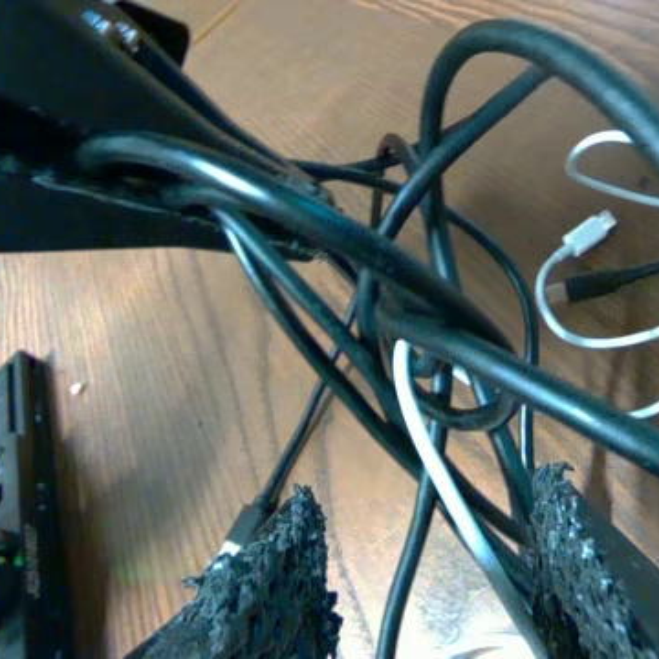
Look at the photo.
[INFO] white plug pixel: column 590, row 233
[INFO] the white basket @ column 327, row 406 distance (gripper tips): No white basket visible
